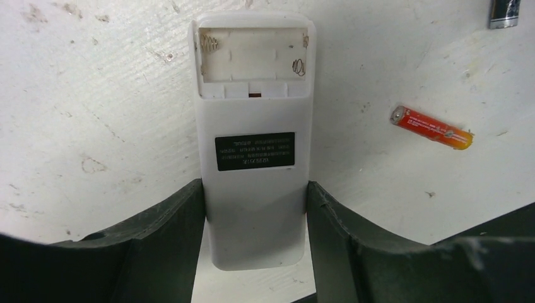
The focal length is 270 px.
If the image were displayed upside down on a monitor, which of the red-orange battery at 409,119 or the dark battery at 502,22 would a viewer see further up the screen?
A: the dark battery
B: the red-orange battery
B
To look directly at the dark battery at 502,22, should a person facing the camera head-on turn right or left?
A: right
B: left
B
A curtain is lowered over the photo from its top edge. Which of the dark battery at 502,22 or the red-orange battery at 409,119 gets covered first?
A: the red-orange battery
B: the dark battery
B
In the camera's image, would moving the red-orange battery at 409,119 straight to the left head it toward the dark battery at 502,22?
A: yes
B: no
B
